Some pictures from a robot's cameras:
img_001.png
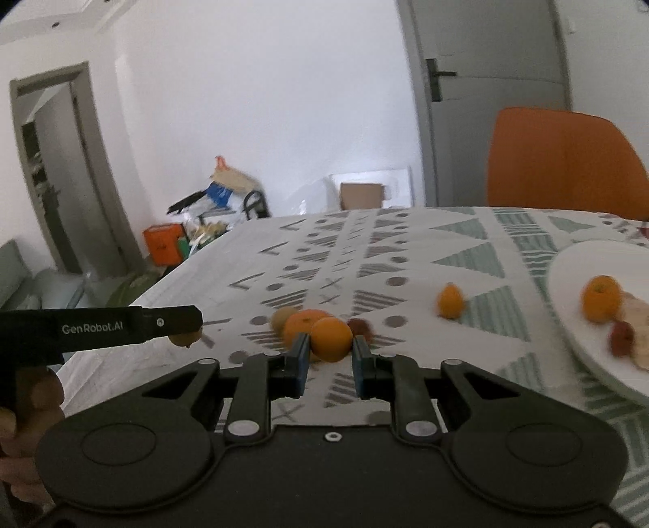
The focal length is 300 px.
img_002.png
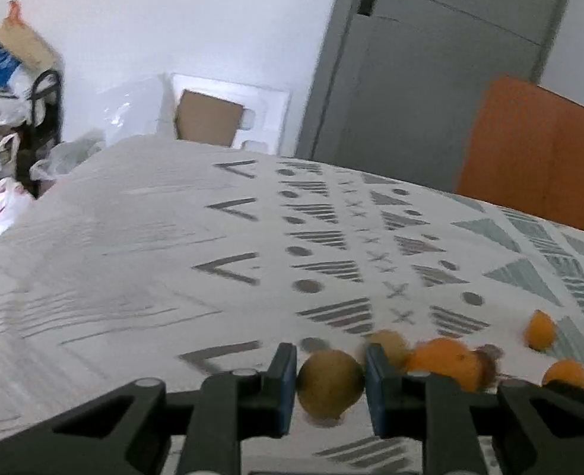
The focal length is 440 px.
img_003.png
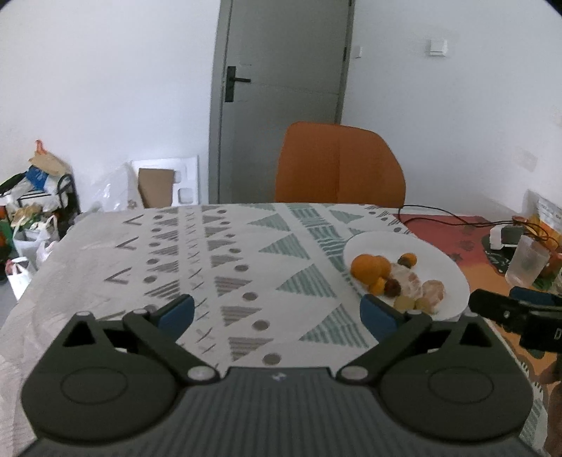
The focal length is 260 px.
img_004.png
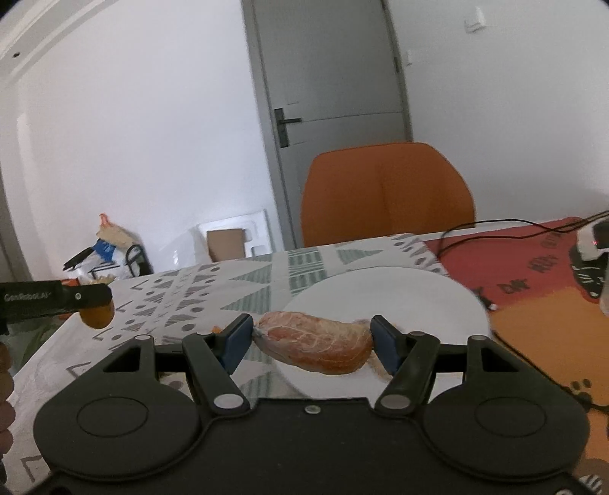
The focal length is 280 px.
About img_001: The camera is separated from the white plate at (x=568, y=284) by 0.20 meters.
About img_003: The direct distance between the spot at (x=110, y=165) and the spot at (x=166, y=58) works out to 0.78 meters.
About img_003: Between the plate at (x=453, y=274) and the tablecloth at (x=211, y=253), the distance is 0.38 meters.
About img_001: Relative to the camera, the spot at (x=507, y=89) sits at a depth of 1.16 meters.
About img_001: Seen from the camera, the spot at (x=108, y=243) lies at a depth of 2.19 meters.
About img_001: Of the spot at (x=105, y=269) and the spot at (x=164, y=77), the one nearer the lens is the spot at (x=164, y=77).
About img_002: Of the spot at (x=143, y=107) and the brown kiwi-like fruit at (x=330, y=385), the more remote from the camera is the spot at (x=143, y=107).
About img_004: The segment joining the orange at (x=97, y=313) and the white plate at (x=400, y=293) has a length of 0.31 meters.
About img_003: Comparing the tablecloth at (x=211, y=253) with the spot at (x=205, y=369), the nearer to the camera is the spot at (x=205, y=369).
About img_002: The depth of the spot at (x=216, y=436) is 0.07 meters.
